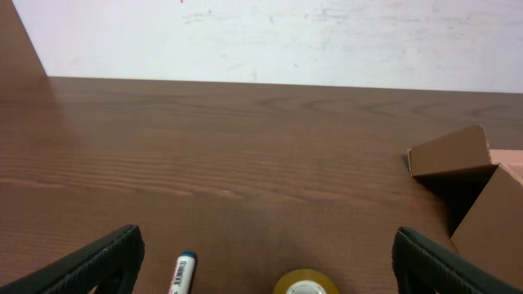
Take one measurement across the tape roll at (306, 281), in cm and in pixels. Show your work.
Real size ≈ 4.3 cm
Opposite edges: (278, 281), (331, 281)
Apparent size = 331 - 278 = 53 px
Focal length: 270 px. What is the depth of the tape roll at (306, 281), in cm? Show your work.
Depth = focal length × real size / apparent size = 270 × 4.3 / 53 = 21.9 cm
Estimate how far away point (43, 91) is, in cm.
56.0
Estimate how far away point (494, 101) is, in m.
0.522
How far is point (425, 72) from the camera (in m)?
0.522
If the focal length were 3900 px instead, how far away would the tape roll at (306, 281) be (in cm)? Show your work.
Depth = focal length × real size / apparent size = 3900 × 4.3 / 53 = 316.4 cm
